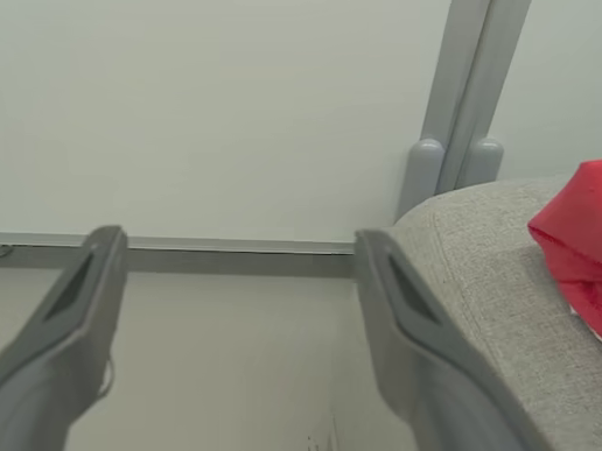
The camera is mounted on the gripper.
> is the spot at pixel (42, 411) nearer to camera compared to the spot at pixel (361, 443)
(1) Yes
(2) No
1
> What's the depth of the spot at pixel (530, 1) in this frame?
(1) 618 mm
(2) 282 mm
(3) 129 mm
1
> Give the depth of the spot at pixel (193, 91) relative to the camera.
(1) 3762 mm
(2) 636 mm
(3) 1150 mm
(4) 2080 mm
2
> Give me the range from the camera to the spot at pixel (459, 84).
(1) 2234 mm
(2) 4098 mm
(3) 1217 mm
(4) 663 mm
4
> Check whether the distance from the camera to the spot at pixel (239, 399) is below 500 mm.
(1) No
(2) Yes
1
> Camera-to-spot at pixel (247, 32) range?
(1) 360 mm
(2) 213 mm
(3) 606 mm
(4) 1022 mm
3
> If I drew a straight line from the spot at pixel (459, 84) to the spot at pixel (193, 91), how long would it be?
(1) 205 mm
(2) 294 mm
2
